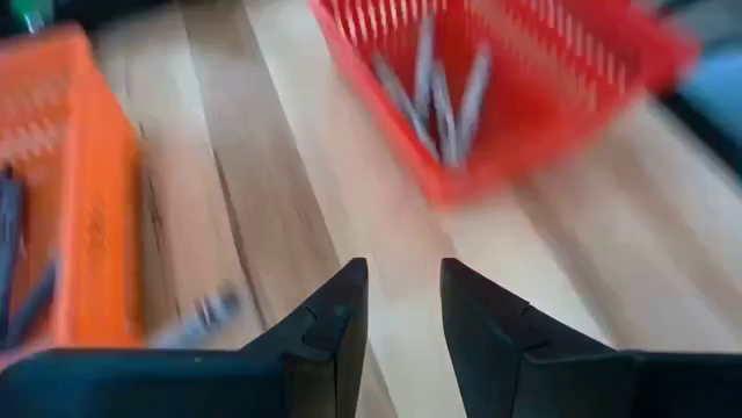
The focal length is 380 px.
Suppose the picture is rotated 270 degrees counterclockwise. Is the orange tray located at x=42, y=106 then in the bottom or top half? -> Top.
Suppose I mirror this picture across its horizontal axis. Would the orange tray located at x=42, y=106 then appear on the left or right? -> Left.
